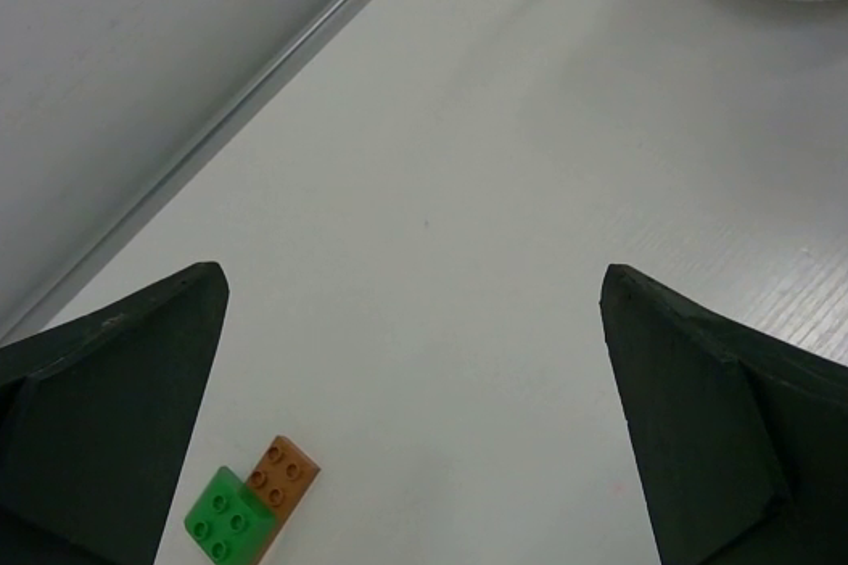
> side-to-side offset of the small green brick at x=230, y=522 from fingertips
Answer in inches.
4.0 left
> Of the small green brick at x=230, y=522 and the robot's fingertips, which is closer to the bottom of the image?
the small green brick at x=230, y=522
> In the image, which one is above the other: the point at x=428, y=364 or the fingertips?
the fingertips
